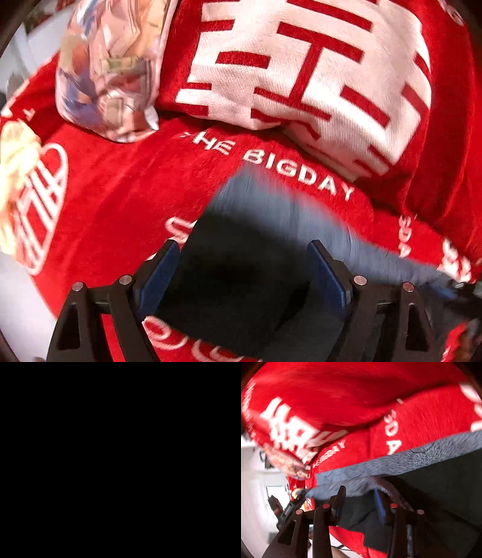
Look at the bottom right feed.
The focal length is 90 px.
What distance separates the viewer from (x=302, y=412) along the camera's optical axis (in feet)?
0.531

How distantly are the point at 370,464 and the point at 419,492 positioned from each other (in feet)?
0.365

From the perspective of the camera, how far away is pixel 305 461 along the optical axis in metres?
0.452

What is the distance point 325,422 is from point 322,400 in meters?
0.057

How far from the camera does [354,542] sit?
24.1 centimetres

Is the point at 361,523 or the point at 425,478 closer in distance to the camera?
the point at 425,478

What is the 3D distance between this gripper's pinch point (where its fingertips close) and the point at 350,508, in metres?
0.102

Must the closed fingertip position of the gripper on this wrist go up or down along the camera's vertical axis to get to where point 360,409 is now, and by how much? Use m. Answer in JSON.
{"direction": "up", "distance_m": 0.151}

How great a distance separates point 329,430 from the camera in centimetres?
21.8

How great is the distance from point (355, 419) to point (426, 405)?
0.512ft

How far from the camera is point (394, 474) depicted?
0.154 meters

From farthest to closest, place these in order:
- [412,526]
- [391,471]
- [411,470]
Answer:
[391,471], [411,470], [412,526]

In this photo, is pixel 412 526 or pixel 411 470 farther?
pixel 411 470

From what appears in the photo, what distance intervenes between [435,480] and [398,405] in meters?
0.157

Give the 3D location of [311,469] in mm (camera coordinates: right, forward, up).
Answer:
(-267, 472, -29)

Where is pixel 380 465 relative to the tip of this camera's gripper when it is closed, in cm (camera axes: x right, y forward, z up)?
(4.0, 4.6, 3.4)

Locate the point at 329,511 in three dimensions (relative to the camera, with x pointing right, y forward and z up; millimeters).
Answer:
(-26, 70, -41)

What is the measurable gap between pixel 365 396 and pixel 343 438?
0.517 feet

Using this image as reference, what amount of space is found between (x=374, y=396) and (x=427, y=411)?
10.4cm

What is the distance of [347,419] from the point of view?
187 mm

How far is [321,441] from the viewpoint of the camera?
0.275m

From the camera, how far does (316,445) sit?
303 mm

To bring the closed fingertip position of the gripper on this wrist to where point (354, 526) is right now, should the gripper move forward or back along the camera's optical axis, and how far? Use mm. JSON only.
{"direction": "forward", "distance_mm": 69}

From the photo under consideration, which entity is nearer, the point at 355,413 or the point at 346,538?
the point at 355,413

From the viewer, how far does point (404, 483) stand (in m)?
0.140

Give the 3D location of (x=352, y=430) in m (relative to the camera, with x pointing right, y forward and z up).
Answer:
(-0.020, 0.243, 0.094)

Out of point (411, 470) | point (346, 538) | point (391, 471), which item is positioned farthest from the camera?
point (346, 538)
